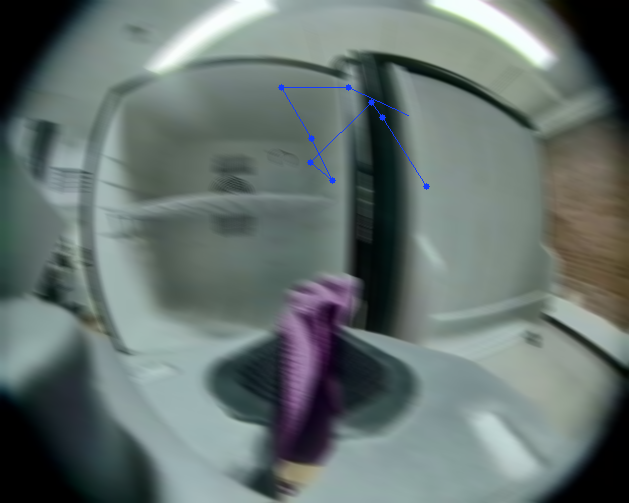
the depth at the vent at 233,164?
About 29.3 centimeters
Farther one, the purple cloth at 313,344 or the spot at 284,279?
The spot at 284,279
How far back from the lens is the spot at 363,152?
About 15.1 centimeters
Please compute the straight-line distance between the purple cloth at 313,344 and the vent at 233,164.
About 38.8 centimeters
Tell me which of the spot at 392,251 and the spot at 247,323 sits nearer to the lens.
The spot at 392,251
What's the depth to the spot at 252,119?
About 22.5 centimeters
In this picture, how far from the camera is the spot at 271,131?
About 27.1 centimeters
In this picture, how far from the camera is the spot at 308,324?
About 8.2 centimeters
